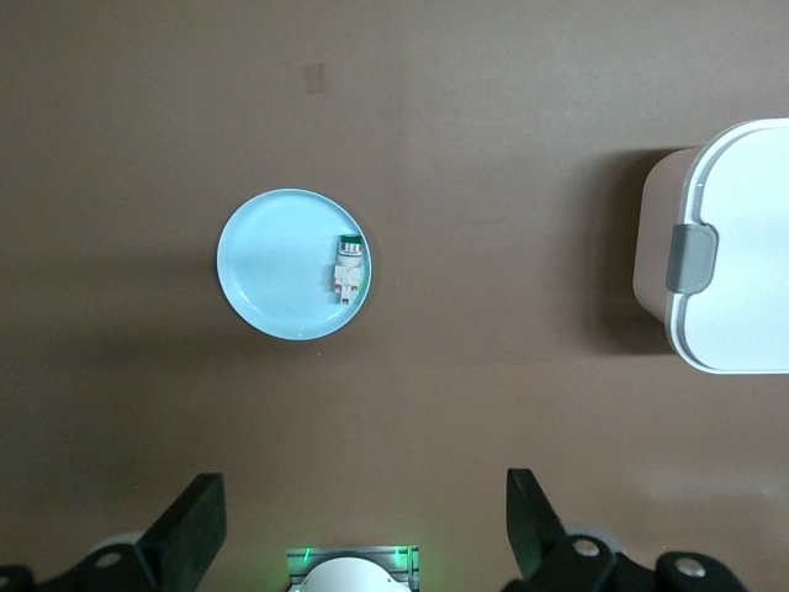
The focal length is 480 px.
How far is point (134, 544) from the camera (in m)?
0.11
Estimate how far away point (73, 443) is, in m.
0.66
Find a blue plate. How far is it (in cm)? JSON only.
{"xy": [277, 241], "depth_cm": 57.8}
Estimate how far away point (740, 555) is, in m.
0.72
